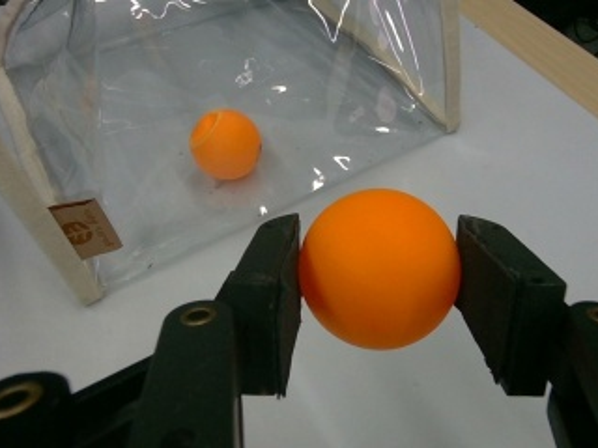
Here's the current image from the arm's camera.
Reading the scene left to right like a line of text, which comes first, the orange ping-pong ball located at <380, 266> or the brown label located at <79, 217>? Format: JSON
Answer: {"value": "the brown label"}
After rotating the image a quarter turn to the left, would the brown label located at <79, 217> sit above or below the orange ping-pong ball located at <380, 266>? Format: JSON
Answer: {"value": "below"}
Towing the brown label located at <79, 217> and the orange ping-pong ball located at <380, 266> away from the lens together, is the orange ping-pong ball located at <380, 266> the trailing one? Format: JSON
Answer: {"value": "yes"}
In the OpenGL convention, where the camera looks down the negative z axis, which object has the more negative z value, the brown label located at <79, 217> or the orange ping-pong ball located at <380, 266>? Format: JSON
Answer: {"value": "the brown label"}
